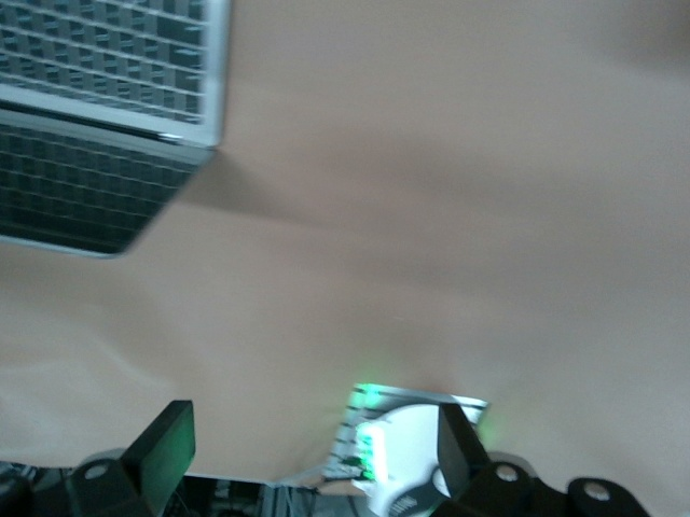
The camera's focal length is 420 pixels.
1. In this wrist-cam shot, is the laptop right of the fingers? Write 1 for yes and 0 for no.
0
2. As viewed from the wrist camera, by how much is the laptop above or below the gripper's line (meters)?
0.187 up
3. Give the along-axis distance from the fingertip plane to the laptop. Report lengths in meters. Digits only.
0.214
